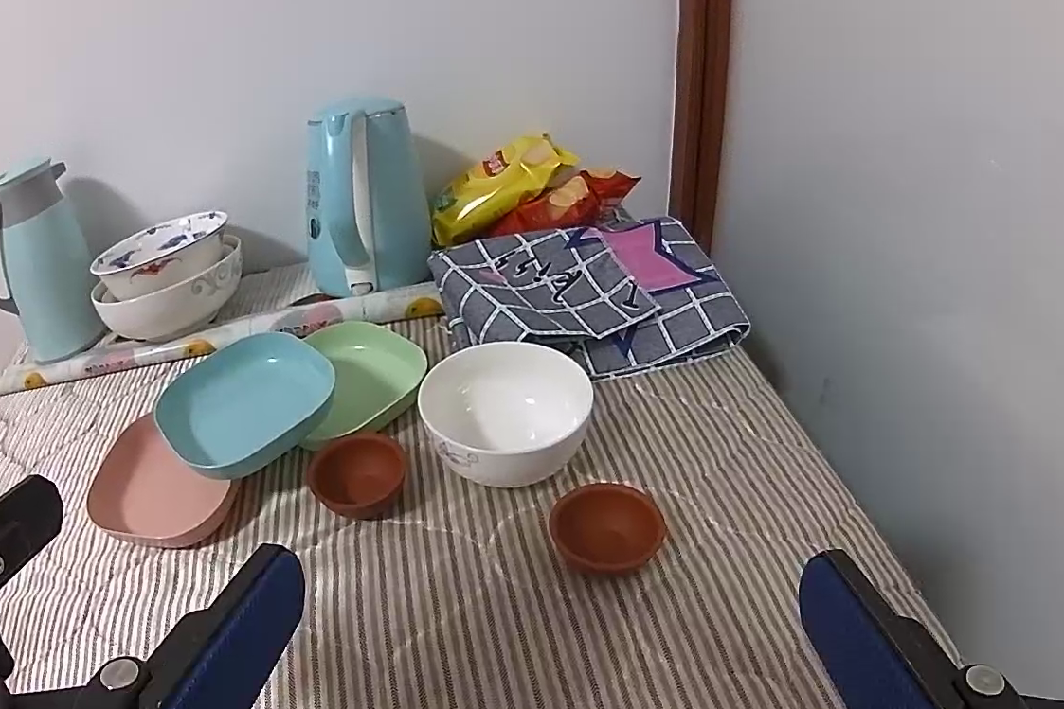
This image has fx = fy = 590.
Query: The light blue kettle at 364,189 is the destination. Which way should the small brown bowl at 606,526 be pushed: left or right?
Result: left
Query: The small brown bowl at 606,526 stays where it is. Does the white bowl at 506,411 need to move up or down in the image to get there?
Result: down
Query: Robot gripper fingers open to 7 centimetres: is the white bowl at 506,411 too wide to fit between them? True or false?
Result: True
Query: vertically in the picture, does the white bowl at 506,411 go down or up to reach the light blue kettle?
Result: up
